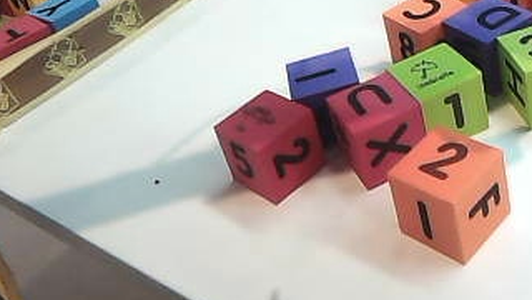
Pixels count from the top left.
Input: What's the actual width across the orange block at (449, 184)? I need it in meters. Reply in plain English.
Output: Edge to edge, the orange block at (449, 184) spans 0.074 meters.
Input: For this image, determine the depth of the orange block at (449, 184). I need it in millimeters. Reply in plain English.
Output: The camera is separated from the orange block at (449, 184) by 431 millimeters.
